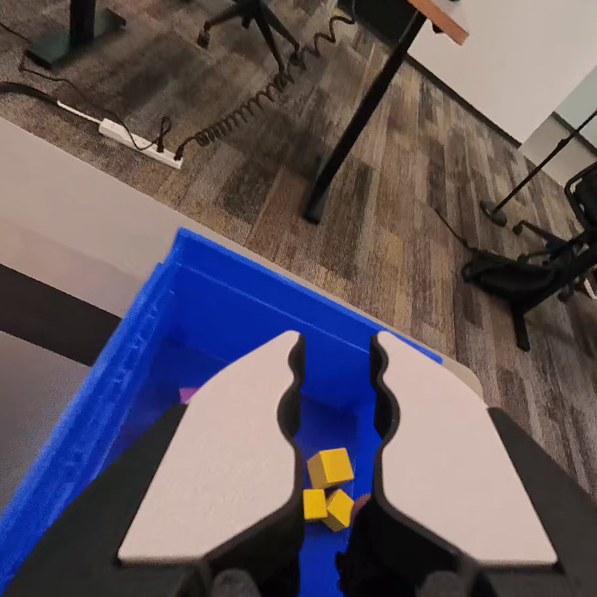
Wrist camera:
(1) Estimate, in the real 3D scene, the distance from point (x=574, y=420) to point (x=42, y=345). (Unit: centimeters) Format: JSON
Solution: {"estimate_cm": 227.6}
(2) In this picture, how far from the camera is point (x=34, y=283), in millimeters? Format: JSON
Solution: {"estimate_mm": 319}
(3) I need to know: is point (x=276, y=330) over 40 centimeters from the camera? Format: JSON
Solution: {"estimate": false}
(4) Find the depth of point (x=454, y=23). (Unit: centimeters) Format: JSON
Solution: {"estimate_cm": 117.9}
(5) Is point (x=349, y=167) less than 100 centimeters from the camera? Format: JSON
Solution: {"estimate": false}
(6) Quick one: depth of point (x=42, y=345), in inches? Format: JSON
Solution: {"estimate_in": 11.5}
